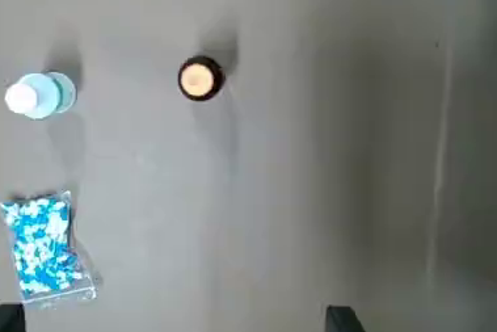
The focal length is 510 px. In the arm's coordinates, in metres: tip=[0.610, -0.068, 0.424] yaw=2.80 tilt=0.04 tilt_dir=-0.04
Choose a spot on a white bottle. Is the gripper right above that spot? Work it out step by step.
White bottle: pixel (38, 96)
Going straight down, the gripper lands at: (218, 141)
Offset right in the image ≈ -0.173 m
Offset up in the image ≈ 0.055 m
Image right, in the arm's axes = (cos(yaw), sin(yaw)) = (cos(2.80), sin(2.80)) = (-0.942, 0.335)
Image up, in the arm's axes = (-sin(yaw), cos(yaw)) = (-0.335, -0.942)
Move = offset right × image right + offset up × image up = -0.173 × (-0.942, 0.335) + 0.055 × (-0.335, -0.942) = (0.145, -0.110) m
Goal = tip + move = (0.610, -0.068) + (0.145, -0.110) = (0.755, -0.178) m
Length of the move = √(0.145² + (-0.110)²) = 0.182 m
Lined up (within 0.02 m)? 0.182 ≥ 0.02, so no
